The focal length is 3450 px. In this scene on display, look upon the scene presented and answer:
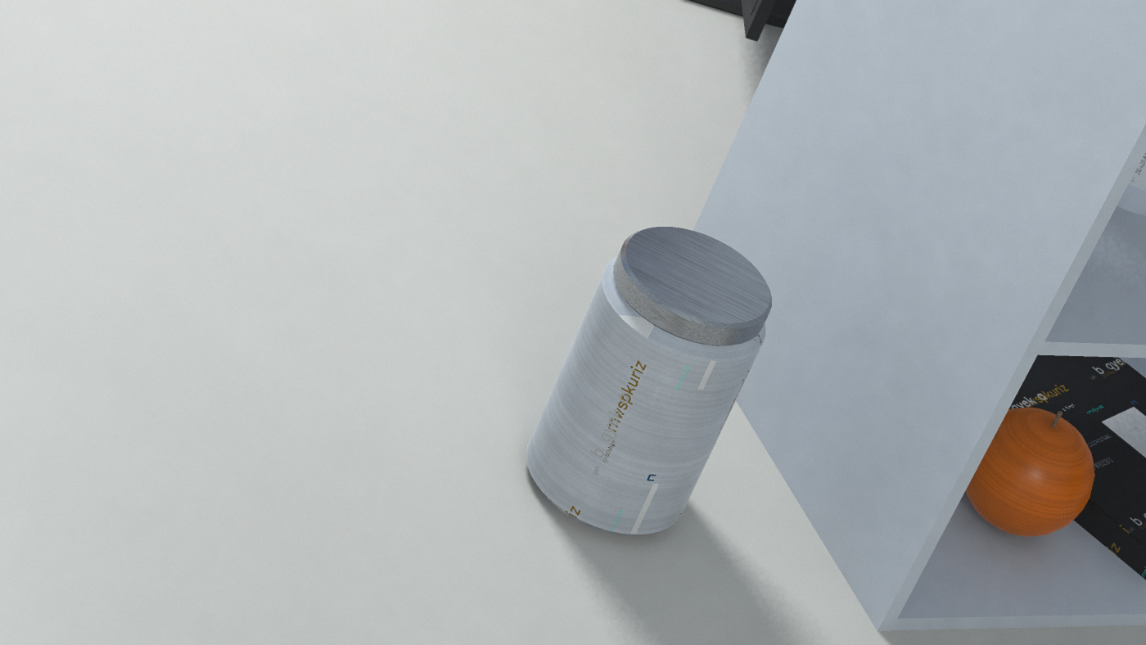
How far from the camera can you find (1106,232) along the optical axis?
1.819m

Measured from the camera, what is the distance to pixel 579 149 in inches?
82.53

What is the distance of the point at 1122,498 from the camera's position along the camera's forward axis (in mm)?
1946

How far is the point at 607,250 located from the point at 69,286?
0.354 metres

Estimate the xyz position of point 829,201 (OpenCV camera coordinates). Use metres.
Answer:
(0.139, -0.065, 1.862)

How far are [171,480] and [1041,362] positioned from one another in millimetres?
578

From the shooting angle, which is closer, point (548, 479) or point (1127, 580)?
point (548, 479)

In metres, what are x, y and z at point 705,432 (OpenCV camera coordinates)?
(0.068, 0.056, 1.767)

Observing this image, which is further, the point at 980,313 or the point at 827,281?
the point at 827,281

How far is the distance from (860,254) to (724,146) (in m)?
0.338

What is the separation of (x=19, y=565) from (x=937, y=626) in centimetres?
50.2

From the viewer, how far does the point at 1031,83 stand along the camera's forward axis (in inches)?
67.29

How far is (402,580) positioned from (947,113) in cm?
36.9

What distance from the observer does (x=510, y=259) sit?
6.475 feet

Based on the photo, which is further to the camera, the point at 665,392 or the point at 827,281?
the point at 827,281

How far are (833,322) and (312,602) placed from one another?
351 millimetres

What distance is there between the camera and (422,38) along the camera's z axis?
2.137 meters

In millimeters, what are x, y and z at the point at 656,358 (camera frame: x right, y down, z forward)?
(42, 18, 1729)

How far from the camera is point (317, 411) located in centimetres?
179.6

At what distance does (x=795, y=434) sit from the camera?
1885 mm

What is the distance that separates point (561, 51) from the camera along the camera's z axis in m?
2.184
